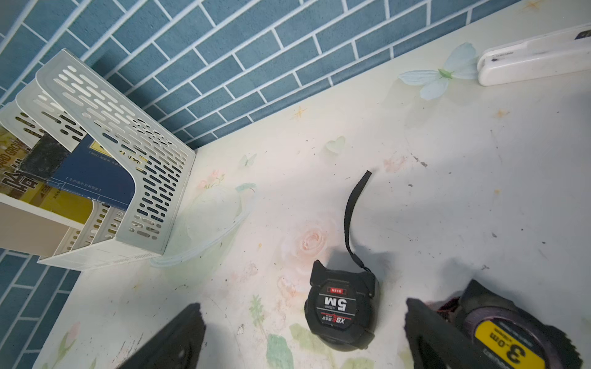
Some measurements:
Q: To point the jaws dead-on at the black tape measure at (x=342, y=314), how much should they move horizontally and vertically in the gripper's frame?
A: Right: 4.0 cm and down: 9.4 cm.
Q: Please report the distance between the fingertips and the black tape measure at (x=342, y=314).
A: 12.0 cm.
